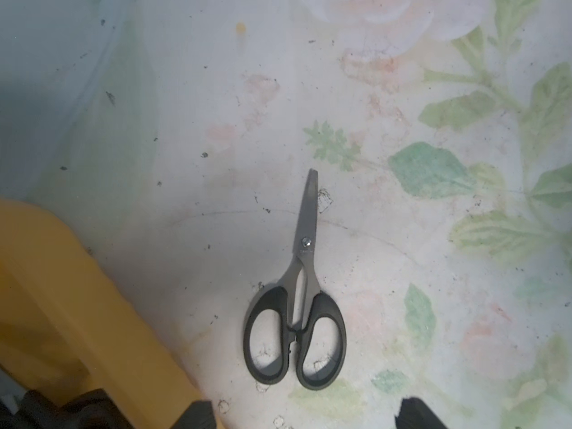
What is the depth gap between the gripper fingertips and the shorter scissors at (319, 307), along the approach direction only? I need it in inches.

3.0in

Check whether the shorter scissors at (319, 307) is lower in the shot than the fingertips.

no

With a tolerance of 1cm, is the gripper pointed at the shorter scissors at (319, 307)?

no

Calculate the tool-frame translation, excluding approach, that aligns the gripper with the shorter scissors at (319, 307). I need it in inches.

0.3in to the right, then 1.1in down

